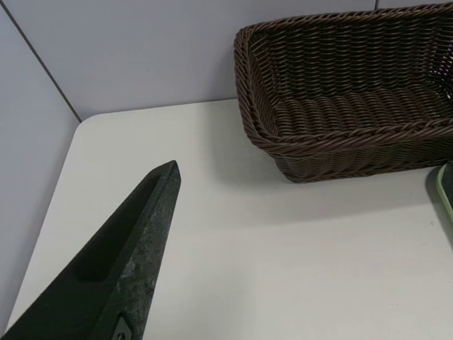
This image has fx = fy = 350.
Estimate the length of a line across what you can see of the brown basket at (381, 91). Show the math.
Physical span ≈ 18.9 cm
Opposite edges: (391, 9), (408, 168)
Span in pixels = √((408 − 391)² + (168 − 9)²) = 160 px
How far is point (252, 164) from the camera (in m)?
0.414
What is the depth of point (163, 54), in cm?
43.0
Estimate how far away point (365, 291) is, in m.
0.317
